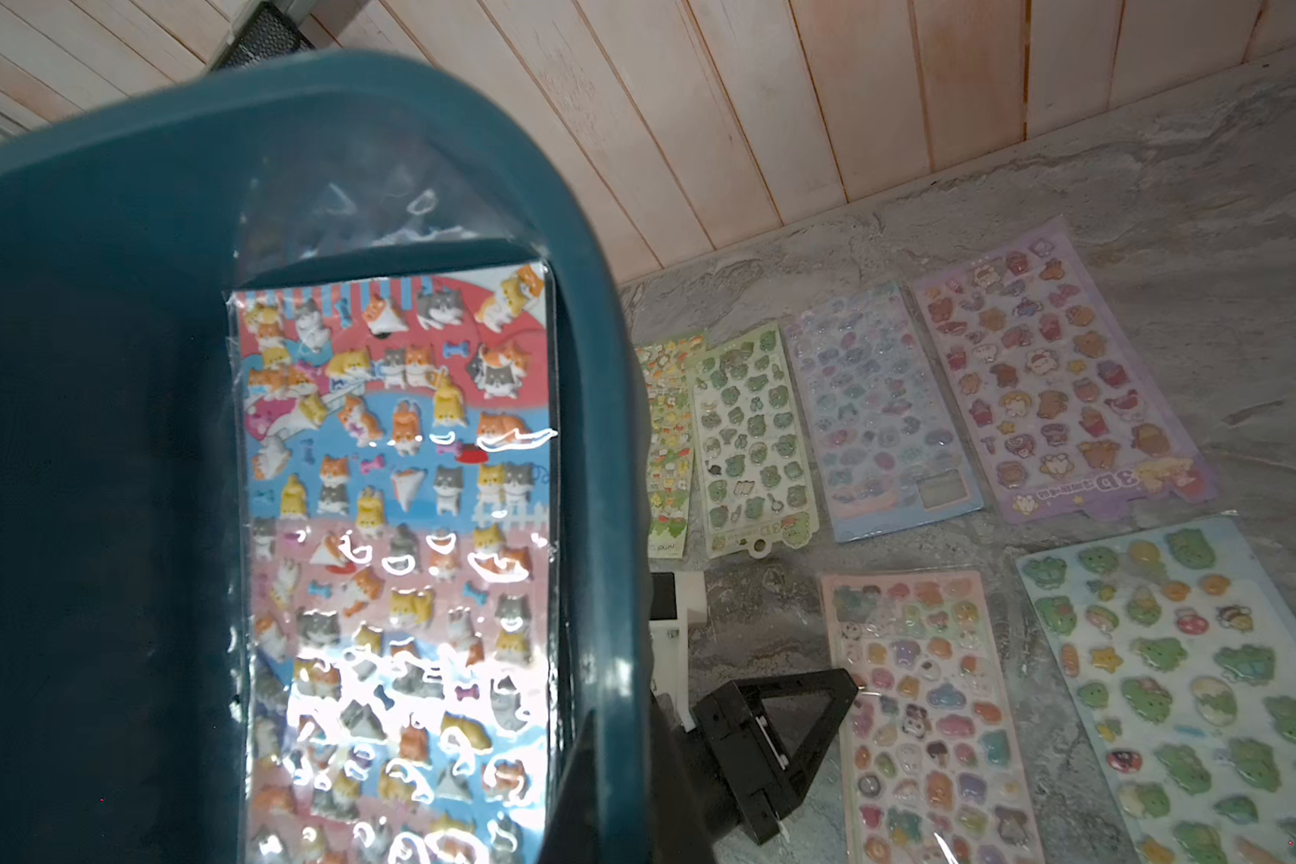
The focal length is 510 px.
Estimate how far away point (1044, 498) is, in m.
0.314
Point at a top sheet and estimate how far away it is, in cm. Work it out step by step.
Pixel: (1079, 437)
Edge pixels: (997, 248), (1118, 518)
Span in the image = √((1118 − 997)² + (518 − 248)²) = 296 px
Actual span ≈ 19.7 cm
Depth = focal length × actual span / span in the image = 510 × 19.7 / 296 = 33.9 cm
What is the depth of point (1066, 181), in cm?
37.2
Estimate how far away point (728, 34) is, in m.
0.379
